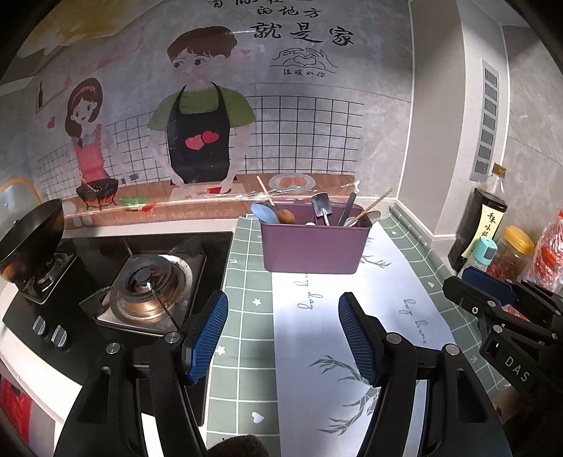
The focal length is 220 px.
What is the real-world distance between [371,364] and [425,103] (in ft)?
1.877

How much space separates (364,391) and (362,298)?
0.166 meters

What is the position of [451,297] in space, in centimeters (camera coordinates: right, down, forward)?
(12.8, 4.6, 12.1)

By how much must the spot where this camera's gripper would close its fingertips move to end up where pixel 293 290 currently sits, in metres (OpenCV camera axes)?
(0.020, 0.057, 0.239)

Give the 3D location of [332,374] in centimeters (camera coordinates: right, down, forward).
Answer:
(6.6, 18.0, 23.9)

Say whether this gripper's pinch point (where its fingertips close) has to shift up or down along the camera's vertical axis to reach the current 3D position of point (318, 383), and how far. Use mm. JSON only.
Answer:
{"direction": "down", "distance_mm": 152}

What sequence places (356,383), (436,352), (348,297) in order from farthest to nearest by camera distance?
1. (356,383)
2. (348,297)
3. (436,352)

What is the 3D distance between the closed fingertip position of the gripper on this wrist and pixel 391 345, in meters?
0.076

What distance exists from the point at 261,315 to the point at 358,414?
208mm

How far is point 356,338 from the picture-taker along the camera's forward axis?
8.6 cm

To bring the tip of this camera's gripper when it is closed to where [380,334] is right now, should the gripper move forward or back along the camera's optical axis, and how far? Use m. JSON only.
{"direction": "back", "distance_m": 0.055}

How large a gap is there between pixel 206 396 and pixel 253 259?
0.275 meters

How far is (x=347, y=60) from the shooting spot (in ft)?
1.185

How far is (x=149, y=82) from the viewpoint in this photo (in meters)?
0.351

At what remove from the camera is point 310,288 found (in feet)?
1.223

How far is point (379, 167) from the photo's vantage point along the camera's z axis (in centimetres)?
52.2

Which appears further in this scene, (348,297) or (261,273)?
(261,273)

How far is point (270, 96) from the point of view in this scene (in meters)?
0.413

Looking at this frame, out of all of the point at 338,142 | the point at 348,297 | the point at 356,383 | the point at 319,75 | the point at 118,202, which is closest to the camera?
the point at 348,297

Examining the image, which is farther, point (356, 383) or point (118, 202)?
point (118, 202)

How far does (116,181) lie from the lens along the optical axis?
0.486 meters

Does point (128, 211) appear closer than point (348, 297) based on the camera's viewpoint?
No

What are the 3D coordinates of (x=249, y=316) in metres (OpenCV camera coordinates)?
(-0.051, 0.123, 0.318)

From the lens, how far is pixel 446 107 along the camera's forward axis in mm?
299

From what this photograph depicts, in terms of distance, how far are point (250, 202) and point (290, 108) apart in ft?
0.848

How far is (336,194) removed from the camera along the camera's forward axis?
0.561 metres

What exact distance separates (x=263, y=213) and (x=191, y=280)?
179 mm
